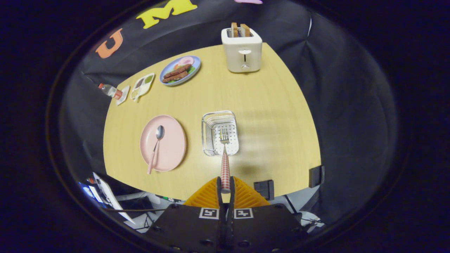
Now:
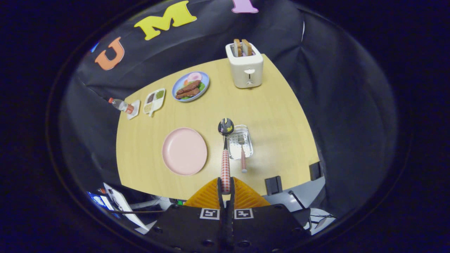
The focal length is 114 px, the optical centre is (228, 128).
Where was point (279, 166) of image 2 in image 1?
[273, 168]
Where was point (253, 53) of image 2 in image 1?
[251, 35]
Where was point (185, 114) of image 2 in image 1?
[170, 99]
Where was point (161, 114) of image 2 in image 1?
[146, 99]
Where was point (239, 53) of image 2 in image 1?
[235, 34]
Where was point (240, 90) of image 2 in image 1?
[234, 75]
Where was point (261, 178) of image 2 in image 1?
[249, 180]
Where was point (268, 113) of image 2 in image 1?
[264, 102]
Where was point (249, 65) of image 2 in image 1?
[245, 46]
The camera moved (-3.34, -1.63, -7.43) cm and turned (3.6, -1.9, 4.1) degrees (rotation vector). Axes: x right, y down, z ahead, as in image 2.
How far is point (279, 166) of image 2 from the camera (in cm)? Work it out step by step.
Match in image 1: (273, 168)
Lens distortion: too large to triangulate
Depth by eye ≈ 33.8 cm
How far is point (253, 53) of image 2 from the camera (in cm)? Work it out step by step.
Match in image 1: (251, 35)
Lens distortion: too large to triangulate
Depth by eye ≈ 32.7 cm
